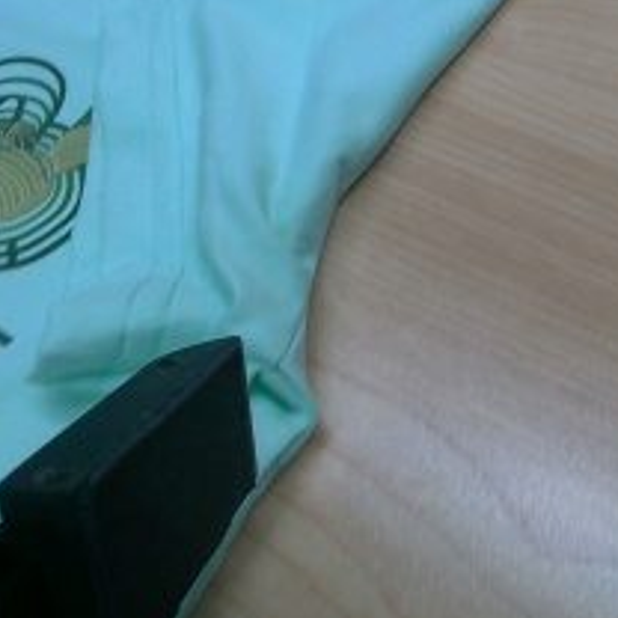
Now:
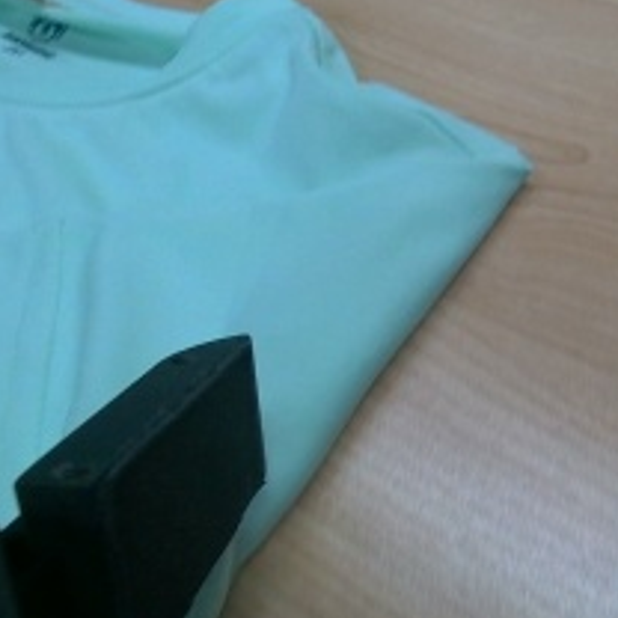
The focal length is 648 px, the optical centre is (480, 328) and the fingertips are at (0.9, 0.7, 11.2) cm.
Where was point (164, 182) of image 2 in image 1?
out of view
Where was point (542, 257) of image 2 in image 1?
[543, 21]
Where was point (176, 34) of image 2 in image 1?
out of view
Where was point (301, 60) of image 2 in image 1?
out of view
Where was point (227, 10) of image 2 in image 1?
out of view
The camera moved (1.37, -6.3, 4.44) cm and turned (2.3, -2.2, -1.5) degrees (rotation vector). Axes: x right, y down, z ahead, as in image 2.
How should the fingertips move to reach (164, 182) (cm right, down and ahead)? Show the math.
Match in image 1: out of view, so can't triangulate
Depth: about 15.0 cm
Right of the camera = (x - centre x) * depth / focal length = (164 - 480) * 15.0 / 648 = -7.3 cm
Down from the camera = (y - centre y) * depth / focal length = (182 - 328) * 15.0 / 648 = -3.4 cm
Offset = (right, down, depth) - fingertips = (-7.3, -3.4, 15.0) - (0.9, 0.7, 11.2) = (-8.2, -4.1, 3.8) cm
Would closing now pinch that exact spot? no
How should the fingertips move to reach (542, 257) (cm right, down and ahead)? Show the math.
Match in image 1: (543, 21)
Lens distortion: small
Corrected for the turn = (543, 21) rotated by (-2.3, 2.2, 1.5) degrees = (574, 53)
Shift in y = 53 - 257 = -204 px
Pixels from centre = 53 - 328 = -275 px
Depth = (focal length * move down - pixels from centre * move ahead) / shift = (648 * (-6.3) - (-275) * 4.44) / (-204) = (-4082.4 - (-1221)) / (-204) = -2861.4 / (-204) = 14.0 cm
Right of the camera = (x - centre x) * depth / focal length = (542 - 480) * 14.0 / 648 = 1.3 cm
Down from the camera = (y - centre y) * depth / focal length = (257 - 328) * 14.0 / 648 = -1.5 cm
Offset = (right, down, depth) - fingertips = (1.3, -1.5, 14.0) - (0.9, 0.7, 11.2) = (0.4, -2.2, 2.8) cm
Would closing now pinch that exact spot? no
